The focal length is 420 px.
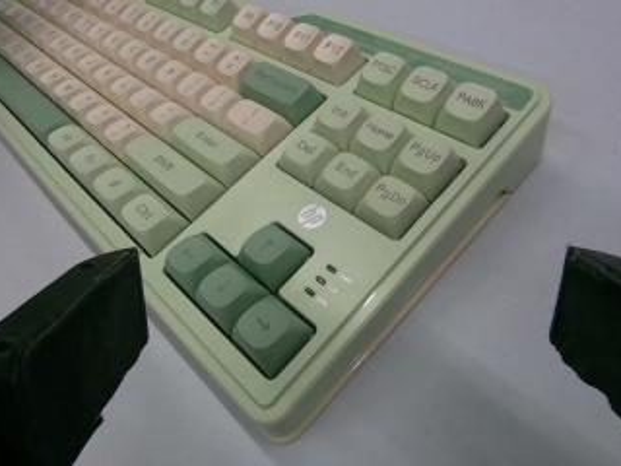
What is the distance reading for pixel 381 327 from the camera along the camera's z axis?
13.3cm

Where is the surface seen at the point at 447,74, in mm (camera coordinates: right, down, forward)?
(50, -57, 153)

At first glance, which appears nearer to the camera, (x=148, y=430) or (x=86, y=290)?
(x=86, y=290)

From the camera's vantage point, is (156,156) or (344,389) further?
(156,156)

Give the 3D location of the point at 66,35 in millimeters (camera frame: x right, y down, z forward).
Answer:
(-143, -116, 245)

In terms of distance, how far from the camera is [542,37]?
22.0 centimetres

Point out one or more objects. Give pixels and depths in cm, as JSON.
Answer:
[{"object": "keyboard", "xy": [218, 146], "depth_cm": 16.6}]

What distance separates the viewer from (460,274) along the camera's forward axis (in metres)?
0.150

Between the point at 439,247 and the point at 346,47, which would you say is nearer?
the point at 439,247

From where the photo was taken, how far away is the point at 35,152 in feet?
0.639

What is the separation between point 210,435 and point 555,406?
103 mm

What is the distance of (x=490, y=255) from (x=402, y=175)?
0.148ft

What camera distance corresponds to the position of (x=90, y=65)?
221 millimetres

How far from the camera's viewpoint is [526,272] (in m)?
0.146

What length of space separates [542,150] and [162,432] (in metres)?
0.173

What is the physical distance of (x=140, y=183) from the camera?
165 millimetres

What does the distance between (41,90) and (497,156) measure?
0.747ft

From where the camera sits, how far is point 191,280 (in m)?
0.134
